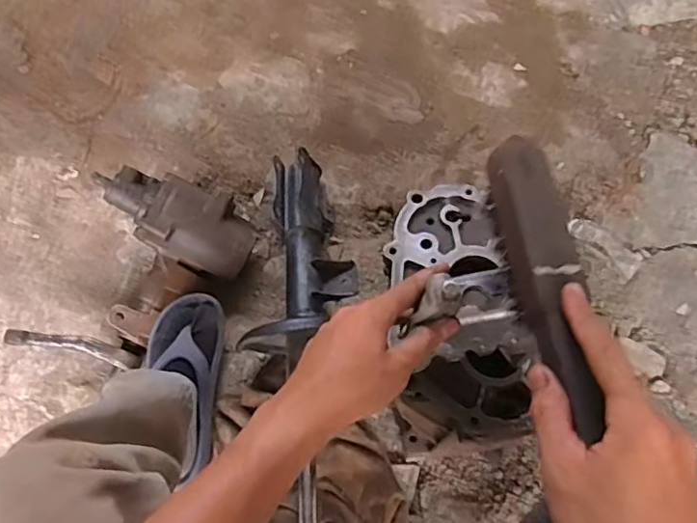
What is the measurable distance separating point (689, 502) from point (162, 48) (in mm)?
1066

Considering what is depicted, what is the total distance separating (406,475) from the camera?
78.8 centimetres

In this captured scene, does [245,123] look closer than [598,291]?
No

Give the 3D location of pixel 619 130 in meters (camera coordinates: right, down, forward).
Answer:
(0.445, -0.215, 0.994)

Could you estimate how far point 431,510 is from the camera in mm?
772

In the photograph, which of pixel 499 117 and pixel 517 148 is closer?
pixel 517 148

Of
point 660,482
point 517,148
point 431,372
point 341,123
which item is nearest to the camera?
point 660,482

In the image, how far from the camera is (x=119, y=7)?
3.654 ft

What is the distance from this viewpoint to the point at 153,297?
0.842 meters

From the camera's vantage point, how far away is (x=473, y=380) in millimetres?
584

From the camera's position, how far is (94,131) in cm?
100.8

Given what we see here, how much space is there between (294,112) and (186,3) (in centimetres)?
33.6

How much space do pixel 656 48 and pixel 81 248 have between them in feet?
3.444

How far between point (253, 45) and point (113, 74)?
26.0 centimetres

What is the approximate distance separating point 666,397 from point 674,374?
1.45 inches

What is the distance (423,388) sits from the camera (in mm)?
598

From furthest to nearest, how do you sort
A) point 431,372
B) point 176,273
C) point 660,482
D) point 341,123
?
point 341,123
point 176,273
point 431,372
point 660,482

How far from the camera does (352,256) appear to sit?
91.7 cm

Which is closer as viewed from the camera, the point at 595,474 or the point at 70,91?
the point at 595,474

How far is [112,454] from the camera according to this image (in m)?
0.404

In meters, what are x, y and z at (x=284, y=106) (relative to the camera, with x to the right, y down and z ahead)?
(-0.111, -0.268, 1.018)

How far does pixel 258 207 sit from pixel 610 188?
22.29 inches

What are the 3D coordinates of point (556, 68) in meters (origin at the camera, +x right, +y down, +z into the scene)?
(0.365, -0.340, 1.057)
